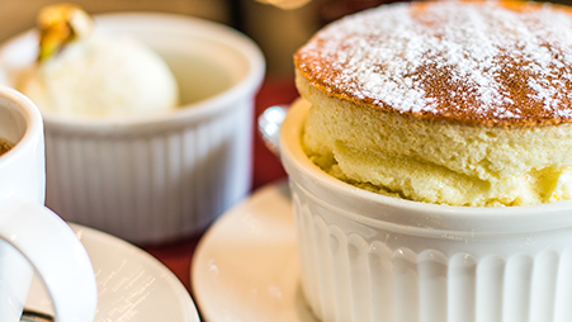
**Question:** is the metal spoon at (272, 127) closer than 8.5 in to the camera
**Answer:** no

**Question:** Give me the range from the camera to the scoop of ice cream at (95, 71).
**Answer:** 11.8 in

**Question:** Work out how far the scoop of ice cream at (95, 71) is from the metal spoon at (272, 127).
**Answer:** 2.4 in

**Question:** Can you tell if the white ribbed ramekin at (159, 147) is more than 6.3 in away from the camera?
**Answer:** yes

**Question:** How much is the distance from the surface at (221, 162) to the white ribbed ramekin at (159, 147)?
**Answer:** 0.9 in

